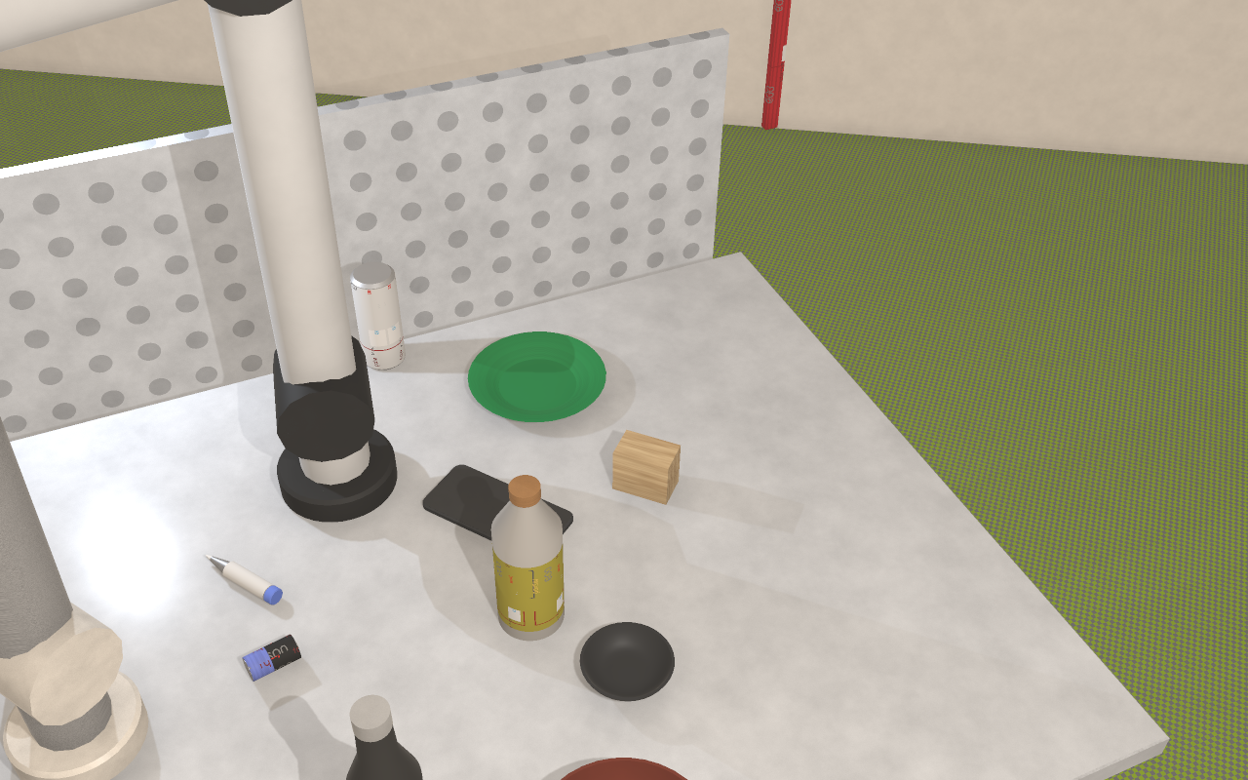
### If I'm looking through this camera, how far away is the battery @ (271,657)?
A. 0.8 m B. 1.2 m C. 0.6 m D. 0.4 m
B

### For my depth test, please say which of the marker @ (248,580) and the can @ (378,315) is the farther object.
A. the marker B. the can
B

### Check which of pixel (1089,624) and pixel (322,458) is farther from the camera.
A. pixel (1089,624) B. pixel (322,458)
A

### Say the depth of the bowl @ (627,661).
A. 1.3 m B. 0.6 m
A

